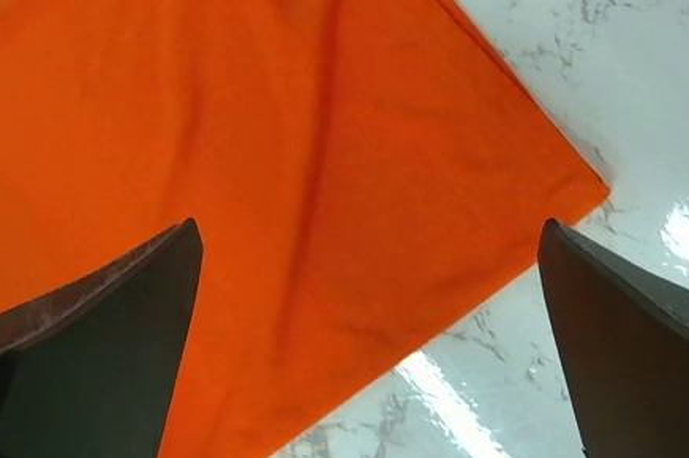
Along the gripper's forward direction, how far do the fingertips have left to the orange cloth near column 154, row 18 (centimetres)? About 20.2 cm.
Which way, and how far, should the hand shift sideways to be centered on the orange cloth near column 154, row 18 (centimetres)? Left by 12.1 cm.
